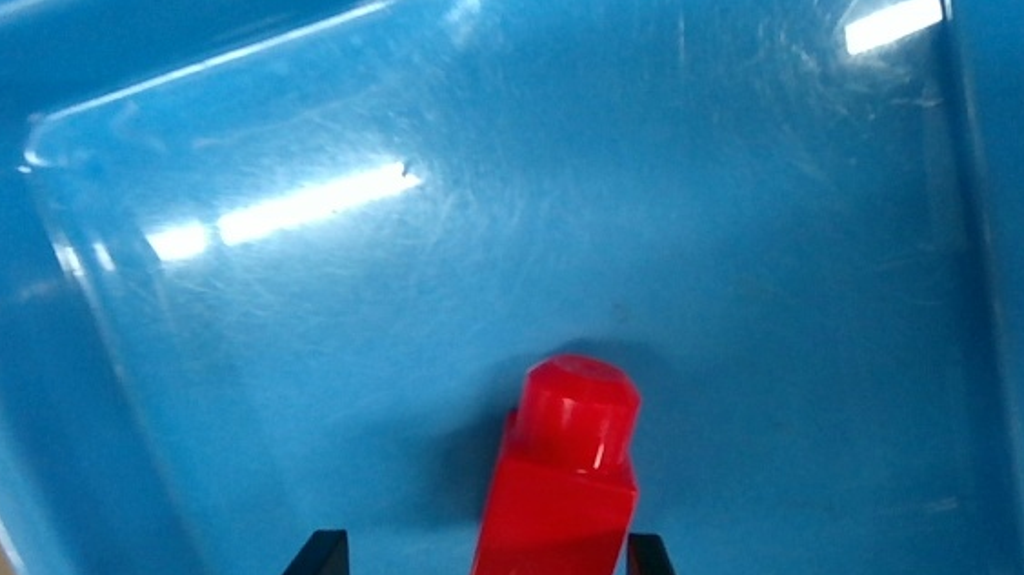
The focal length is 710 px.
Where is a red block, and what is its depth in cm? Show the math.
Pixel: (555, 492)
Edge pixels: (494, 473), (635, 509)
Size in pixels = √((635 - 494)² + (509 - 473)²) = 146 px
True size ≈ 3.2 cm
Distance = focal length × true size / size in pixels = 710 × 3.2 / 146 = 15.6 cm
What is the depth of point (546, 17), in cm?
15.6
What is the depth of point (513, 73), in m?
0.159
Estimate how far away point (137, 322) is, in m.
0.176
